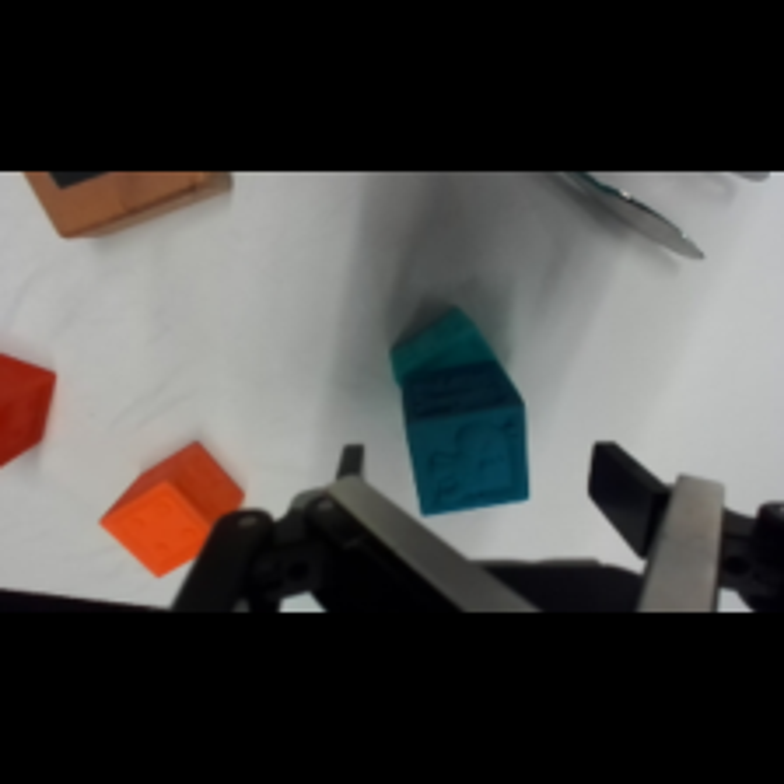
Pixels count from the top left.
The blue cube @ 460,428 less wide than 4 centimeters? No
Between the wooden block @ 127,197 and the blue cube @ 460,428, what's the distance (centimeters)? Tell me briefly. About 20.3 centimeters, straight-line.
